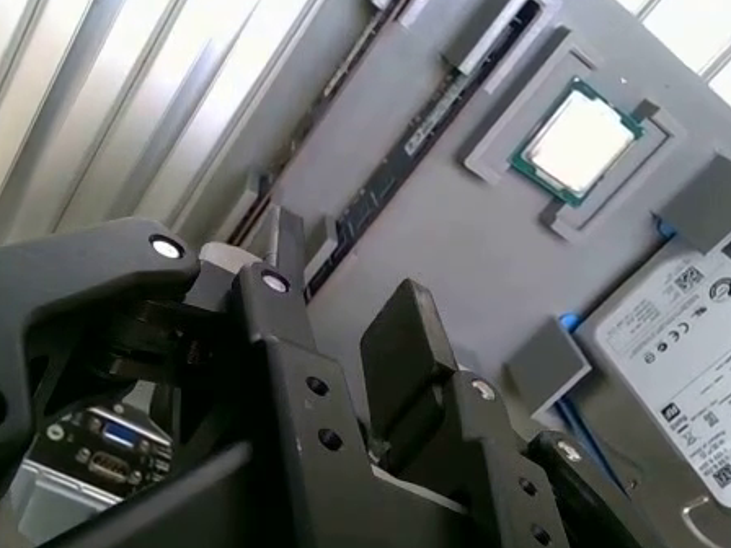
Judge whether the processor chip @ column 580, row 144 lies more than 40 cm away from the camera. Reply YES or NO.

NO

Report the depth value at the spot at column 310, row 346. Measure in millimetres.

I'd say 100 mm.

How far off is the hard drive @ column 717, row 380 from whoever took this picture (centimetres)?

Approximately 23.2 cm.

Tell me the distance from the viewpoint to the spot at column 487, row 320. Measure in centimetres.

Looks like 29.7 cm.

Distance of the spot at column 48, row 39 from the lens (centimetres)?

Close to 22.5 cm.

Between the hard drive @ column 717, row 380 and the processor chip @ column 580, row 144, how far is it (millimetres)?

roughly 97 mm

